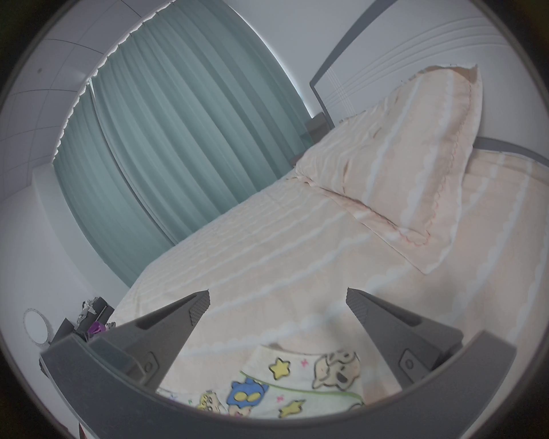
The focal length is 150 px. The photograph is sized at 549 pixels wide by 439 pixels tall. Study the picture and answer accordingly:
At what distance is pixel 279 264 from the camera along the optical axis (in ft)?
0.845

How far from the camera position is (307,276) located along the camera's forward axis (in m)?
0.204

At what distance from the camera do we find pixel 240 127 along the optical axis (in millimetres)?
1063

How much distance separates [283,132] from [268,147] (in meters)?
0.189

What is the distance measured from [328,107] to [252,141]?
0.639m

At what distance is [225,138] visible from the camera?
3.559 ft

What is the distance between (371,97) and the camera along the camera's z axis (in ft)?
1.338

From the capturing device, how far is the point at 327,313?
0.465ft

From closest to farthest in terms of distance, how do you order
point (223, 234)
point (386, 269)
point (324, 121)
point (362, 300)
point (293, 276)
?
point (362, 300) → point (386, 269) → point (293, 276) → point (223, 234) → point (324, 121)

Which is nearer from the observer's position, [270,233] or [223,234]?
[270,233]

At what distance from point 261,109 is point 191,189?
91.3cm

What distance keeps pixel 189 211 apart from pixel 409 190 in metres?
1.485

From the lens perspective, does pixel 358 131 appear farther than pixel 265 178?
No

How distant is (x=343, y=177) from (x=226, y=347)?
363mm

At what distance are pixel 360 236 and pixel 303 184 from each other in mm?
377

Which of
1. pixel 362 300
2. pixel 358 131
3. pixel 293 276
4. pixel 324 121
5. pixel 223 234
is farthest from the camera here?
pixel 324 121

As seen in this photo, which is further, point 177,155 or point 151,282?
point 177,155

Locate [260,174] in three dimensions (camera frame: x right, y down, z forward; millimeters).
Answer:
(-113, -386, 1225)

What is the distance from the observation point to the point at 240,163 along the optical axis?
3.813 feet

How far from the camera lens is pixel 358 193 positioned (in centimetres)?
24.3

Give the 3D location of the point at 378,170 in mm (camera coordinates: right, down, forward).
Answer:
(161, -76, 193)

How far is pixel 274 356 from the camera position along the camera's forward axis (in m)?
0.127

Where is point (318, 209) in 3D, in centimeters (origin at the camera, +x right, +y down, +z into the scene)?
(10.3, -2.5, 33.8)
